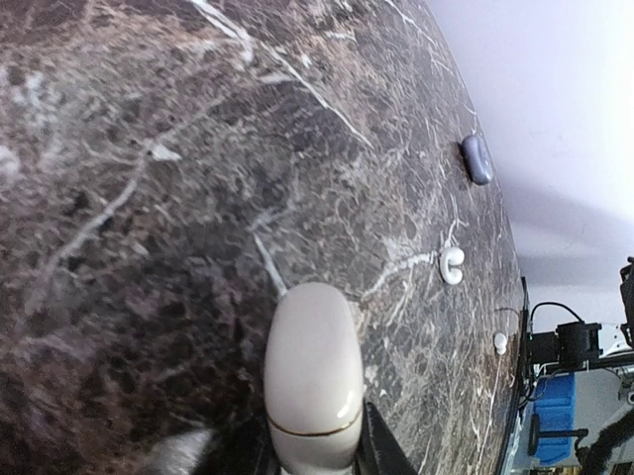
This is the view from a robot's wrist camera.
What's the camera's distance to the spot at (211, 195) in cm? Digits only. 10.1
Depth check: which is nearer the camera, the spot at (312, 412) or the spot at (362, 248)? spot at (312, 412)
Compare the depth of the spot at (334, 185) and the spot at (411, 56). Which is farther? spot at (411, 56)
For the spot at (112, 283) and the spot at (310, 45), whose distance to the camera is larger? spot at (310, 45)
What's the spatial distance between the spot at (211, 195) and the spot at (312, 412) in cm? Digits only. 6.9
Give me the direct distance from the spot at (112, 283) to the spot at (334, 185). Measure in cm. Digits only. 10.4
